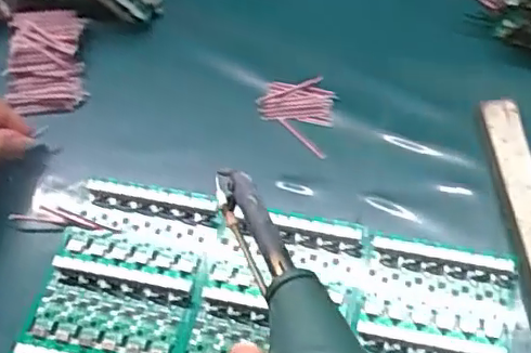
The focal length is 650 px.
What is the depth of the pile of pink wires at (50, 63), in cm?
53.8
